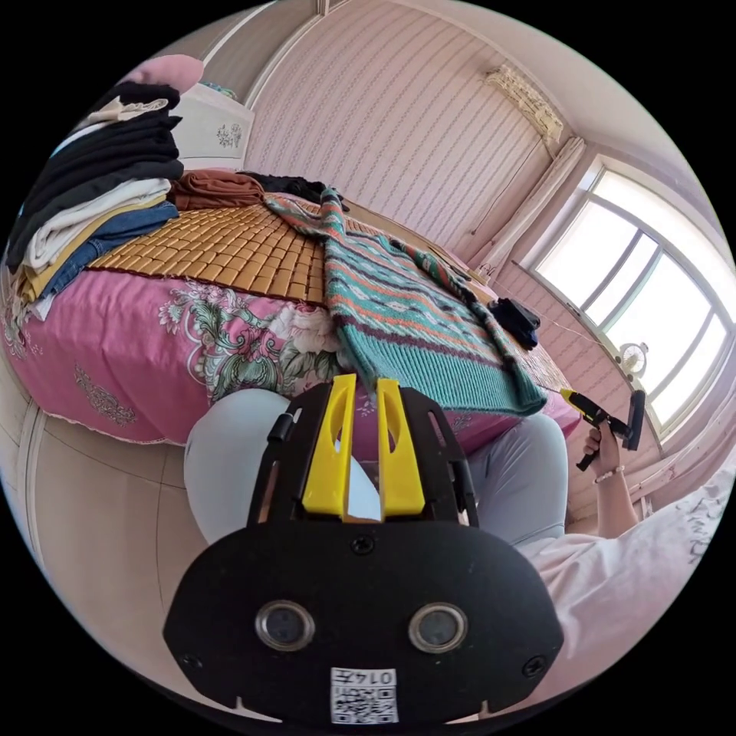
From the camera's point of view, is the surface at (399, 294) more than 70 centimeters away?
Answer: No.
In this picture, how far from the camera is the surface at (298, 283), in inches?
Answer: Around 11.6 inches.
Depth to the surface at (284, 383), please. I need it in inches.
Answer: About 9.1 inches.
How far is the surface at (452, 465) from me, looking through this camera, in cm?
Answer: 7.4 centimeters or so.
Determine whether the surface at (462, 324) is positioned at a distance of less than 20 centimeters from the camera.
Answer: No.
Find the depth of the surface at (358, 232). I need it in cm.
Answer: Depth: 58.5 centimeters.
